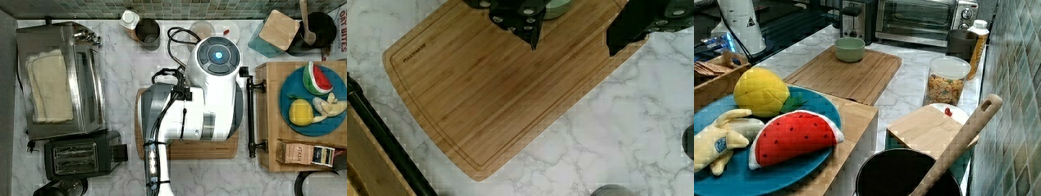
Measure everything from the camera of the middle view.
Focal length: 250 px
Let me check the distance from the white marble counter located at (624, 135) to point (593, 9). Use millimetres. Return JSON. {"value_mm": 229}
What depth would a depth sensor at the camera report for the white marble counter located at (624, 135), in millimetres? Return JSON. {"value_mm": 437}
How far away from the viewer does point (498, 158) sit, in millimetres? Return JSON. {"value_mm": 420}
